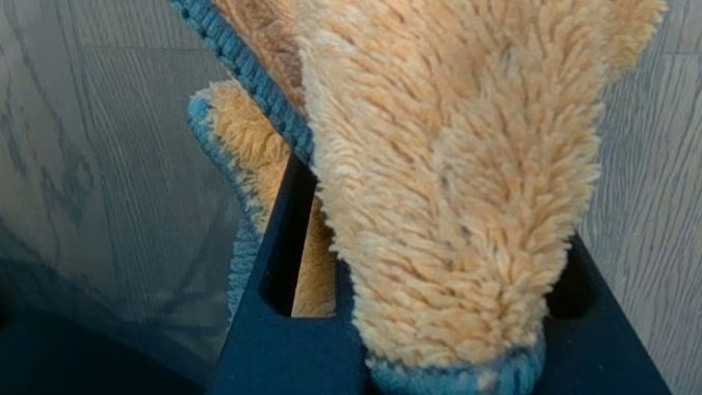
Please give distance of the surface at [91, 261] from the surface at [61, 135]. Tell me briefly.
10.6cm or so.
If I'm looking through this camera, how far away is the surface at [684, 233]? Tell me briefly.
It's roughly 48.8cm from the lens.
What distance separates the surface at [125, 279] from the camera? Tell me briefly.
Somewhere near 52.3cm.
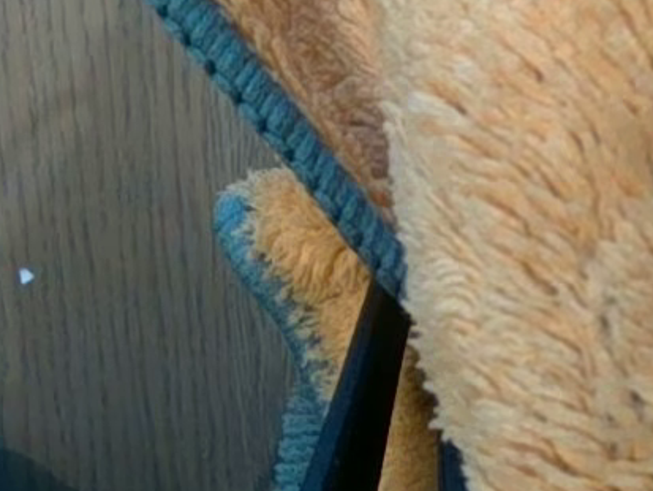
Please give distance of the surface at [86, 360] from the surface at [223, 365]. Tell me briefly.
6.8cm or so.
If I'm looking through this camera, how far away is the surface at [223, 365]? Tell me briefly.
It's roughly 50.2cm from the lens.
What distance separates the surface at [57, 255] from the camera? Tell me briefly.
Somewhere near 49.2cm.
